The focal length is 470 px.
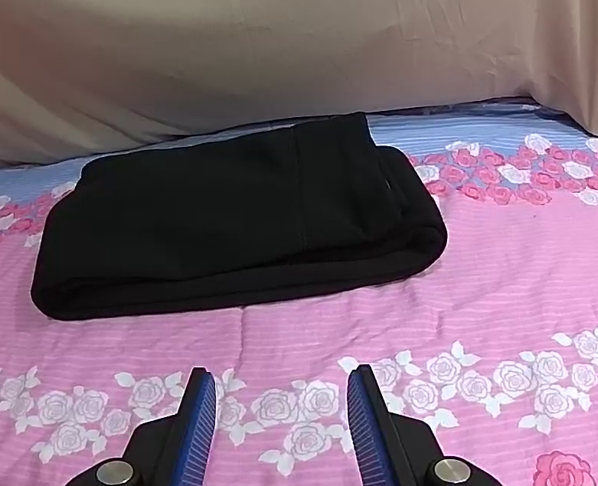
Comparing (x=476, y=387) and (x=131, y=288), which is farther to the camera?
(x=131, y=288)

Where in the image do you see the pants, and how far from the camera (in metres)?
(239, 226), 0.344 metres

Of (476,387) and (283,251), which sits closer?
(476,387)

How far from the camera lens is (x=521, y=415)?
234mm

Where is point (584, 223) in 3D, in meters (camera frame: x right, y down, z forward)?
(0.269, -0.021, 0.388)

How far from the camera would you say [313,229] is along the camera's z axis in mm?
338

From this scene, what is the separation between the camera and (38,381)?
0.910 feet

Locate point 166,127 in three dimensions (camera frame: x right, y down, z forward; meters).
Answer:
(-0.164, -0.146, 0.566)

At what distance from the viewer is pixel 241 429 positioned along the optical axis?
0.802 feet

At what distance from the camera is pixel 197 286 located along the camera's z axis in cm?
32.4

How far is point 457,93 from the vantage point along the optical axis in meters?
0.526

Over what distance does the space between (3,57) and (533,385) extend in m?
0.625

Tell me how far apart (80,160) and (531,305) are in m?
0.568

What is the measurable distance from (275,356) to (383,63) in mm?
339

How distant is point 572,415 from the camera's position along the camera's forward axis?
228 millimetres

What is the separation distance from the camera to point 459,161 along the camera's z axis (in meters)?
0.486

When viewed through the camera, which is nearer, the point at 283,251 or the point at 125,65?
the point at 283,251

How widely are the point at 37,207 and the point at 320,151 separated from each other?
34.2 cm
